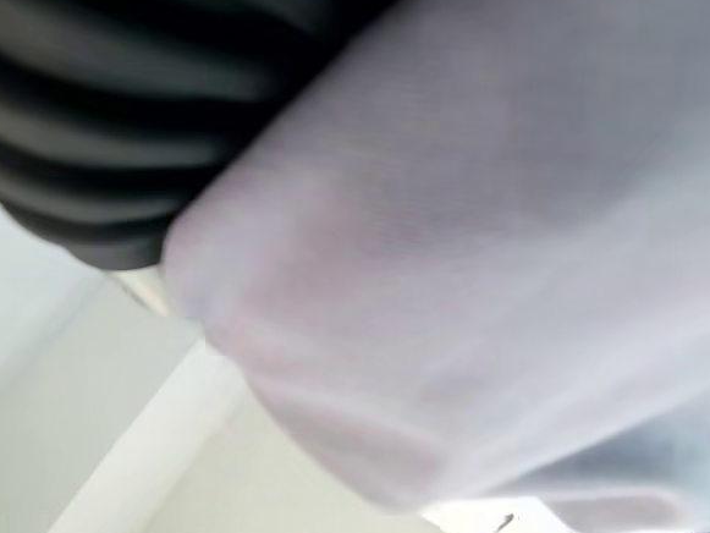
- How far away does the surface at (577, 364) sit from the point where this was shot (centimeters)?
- Around 7.0 centimeters
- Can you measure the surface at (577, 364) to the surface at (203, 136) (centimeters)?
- Around 7.5 centimeters
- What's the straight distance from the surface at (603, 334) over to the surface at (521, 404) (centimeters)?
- Around 2.0 centimeters
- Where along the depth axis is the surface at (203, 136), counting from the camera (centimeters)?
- Around 6.2 centimeters
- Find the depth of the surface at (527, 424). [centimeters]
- Around 7.9 centimeters
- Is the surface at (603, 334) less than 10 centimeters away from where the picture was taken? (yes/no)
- Yes
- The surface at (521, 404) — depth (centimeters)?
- Around 7.5 centimeters
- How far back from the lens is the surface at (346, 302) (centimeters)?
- Around 6.8 centimeters
